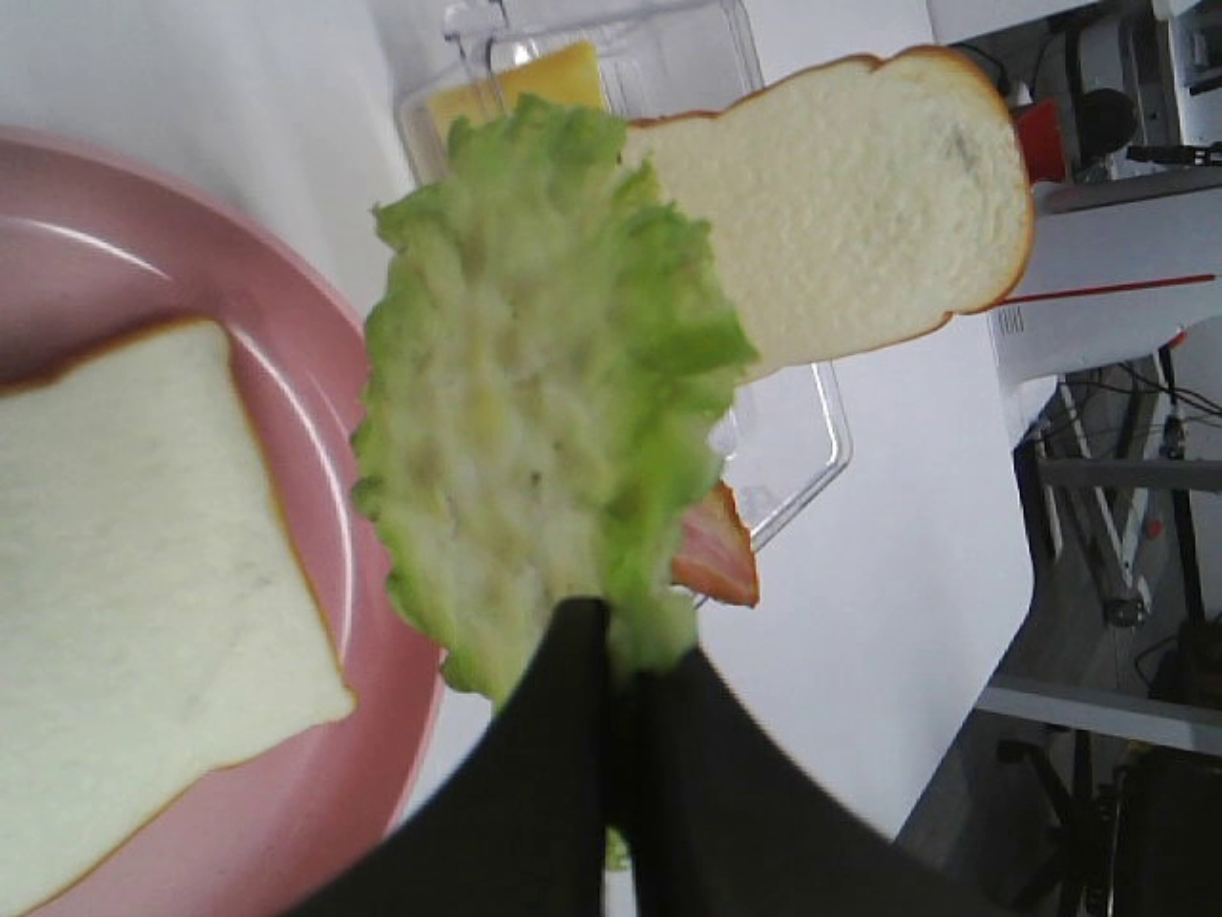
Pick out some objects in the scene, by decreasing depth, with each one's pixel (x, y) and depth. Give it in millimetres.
1. clear plastic container: [783, 440], 383 mm
2. white bread slice: [854, 205], 328 mm
3. bacon slice: [716, 560], 261 mm
4. yellow cheese slice: [569, 73], 234 mm
5. pink plate: [94, 247], 212 mm
6. white bread slice: [163, 627], 206 mm

